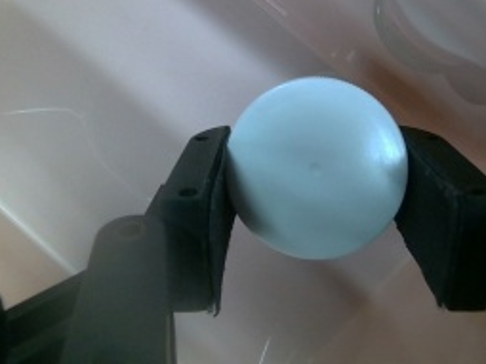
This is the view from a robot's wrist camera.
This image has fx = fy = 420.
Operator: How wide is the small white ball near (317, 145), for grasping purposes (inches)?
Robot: 1.5 inches
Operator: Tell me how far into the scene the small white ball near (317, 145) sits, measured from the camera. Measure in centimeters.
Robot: 8.9 centimeters
